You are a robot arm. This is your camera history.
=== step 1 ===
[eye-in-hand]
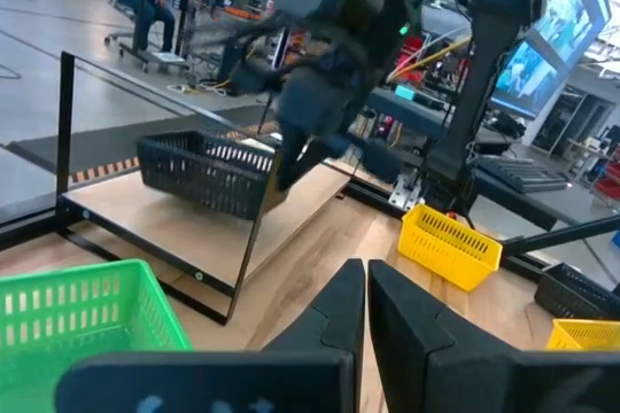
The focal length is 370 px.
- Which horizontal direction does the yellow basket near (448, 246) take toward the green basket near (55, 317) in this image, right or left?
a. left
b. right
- a
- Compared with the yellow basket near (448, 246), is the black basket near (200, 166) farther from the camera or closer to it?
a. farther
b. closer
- b
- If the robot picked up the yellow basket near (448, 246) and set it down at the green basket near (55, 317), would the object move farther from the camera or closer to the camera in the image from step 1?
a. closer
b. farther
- a
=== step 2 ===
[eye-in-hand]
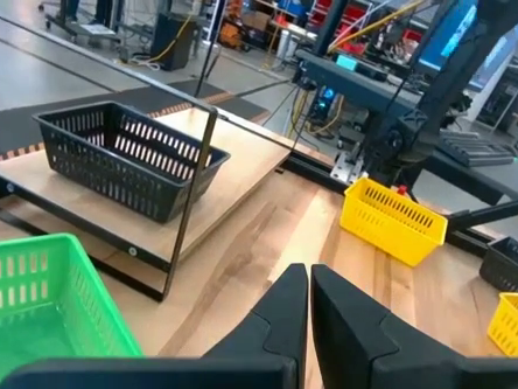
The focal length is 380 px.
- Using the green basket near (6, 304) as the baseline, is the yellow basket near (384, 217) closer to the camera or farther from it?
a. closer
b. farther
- b
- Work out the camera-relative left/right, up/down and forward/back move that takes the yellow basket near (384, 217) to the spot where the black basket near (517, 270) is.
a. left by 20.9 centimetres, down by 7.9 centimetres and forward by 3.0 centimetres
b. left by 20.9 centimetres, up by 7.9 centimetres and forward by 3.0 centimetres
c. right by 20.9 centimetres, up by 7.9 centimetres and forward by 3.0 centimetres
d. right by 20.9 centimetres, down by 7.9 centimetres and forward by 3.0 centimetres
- d
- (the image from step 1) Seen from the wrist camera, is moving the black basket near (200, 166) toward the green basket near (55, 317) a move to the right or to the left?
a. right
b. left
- b
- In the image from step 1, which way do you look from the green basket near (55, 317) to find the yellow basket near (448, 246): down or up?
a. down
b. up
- b
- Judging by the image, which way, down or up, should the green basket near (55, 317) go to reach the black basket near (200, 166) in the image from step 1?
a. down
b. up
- b
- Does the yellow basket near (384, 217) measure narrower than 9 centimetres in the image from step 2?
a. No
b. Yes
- a
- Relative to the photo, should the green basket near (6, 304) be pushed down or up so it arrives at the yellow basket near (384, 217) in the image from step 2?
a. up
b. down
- a
